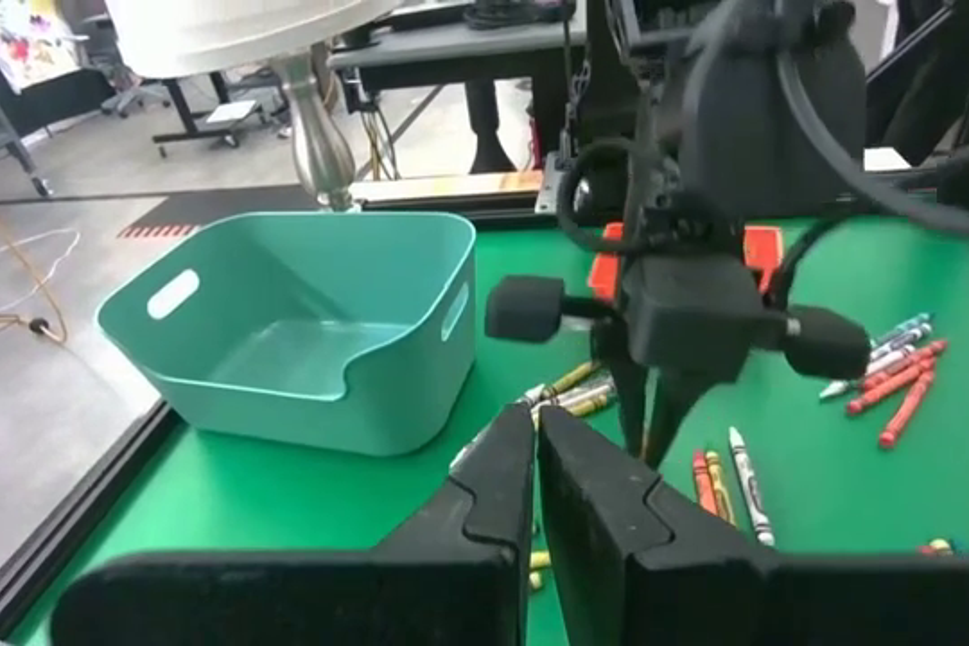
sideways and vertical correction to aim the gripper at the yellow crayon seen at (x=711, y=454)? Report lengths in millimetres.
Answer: right by 143 / down by 158
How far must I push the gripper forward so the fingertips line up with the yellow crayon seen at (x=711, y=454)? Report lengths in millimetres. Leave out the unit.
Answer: 242
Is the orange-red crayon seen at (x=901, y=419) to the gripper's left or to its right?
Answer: right
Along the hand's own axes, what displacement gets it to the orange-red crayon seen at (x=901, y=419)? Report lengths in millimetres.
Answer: right by 273 / down by 135 / forward by 250
